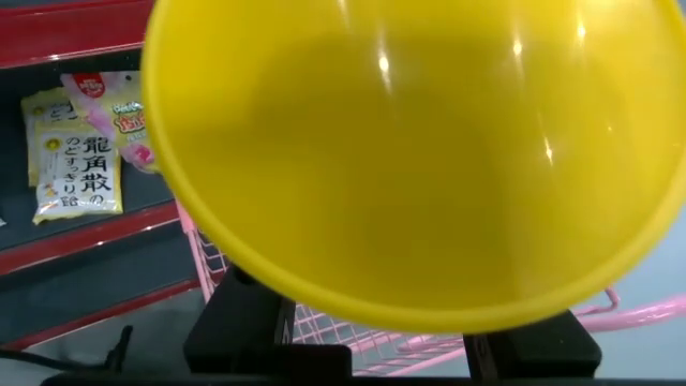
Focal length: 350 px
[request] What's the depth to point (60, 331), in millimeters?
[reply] 885 mm.
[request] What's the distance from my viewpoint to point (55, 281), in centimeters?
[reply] 89.8 cm.
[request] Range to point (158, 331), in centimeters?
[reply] 100.0 cm.
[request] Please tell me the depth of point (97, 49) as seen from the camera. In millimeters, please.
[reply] 299 mm.
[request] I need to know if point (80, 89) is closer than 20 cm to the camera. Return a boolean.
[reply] False
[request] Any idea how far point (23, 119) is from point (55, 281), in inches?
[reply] 18.3 in.
